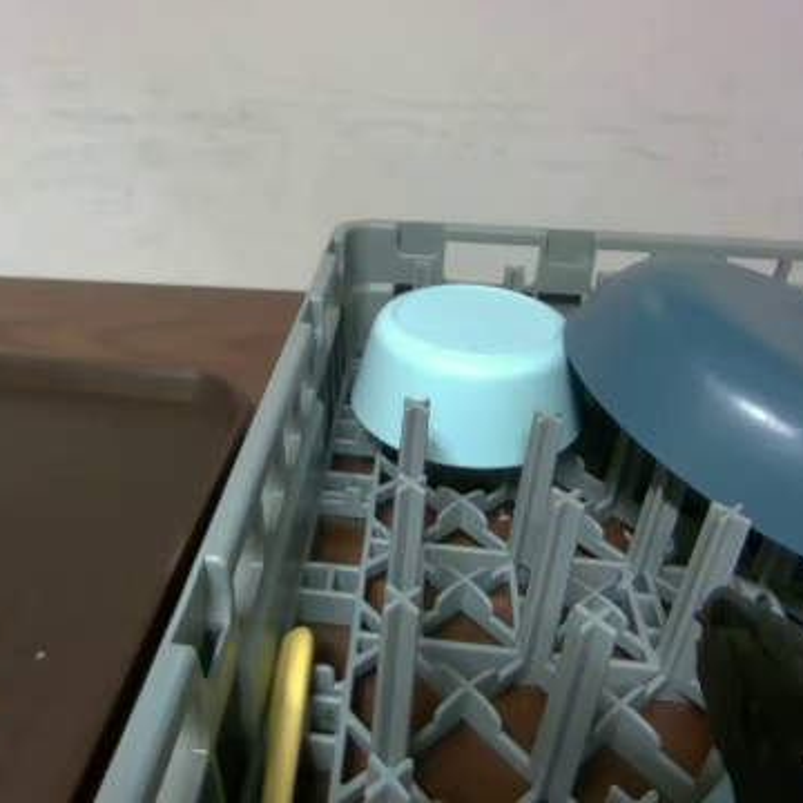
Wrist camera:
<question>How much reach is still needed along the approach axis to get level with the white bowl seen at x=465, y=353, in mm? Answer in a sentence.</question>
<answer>In the gripper's forward direction, the gap from the tips to the white bowl seen at x=465, y=353 measures 235 mm.</answer>
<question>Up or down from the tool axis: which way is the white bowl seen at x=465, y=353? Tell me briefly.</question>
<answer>Move down.</answer>
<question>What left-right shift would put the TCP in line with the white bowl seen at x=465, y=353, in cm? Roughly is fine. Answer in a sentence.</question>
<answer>The left/right displacement of the white bowl seen at x=465, y=353 relative to the tool tip is 6 cm to the right.</answer>
